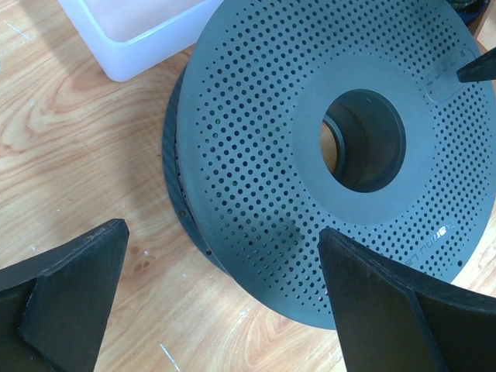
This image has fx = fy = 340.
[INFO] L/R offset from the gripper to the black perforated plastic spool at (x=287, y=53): Right: 3.0 cm
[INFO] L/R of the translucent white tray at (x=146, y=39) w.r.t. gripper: Left
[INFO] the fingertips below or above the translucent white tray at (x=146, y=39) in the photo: Below
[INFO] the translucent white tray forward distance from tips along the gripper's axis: 7.8 cm
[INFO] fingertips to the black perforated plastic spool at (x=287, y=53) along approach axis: 7.3 cm
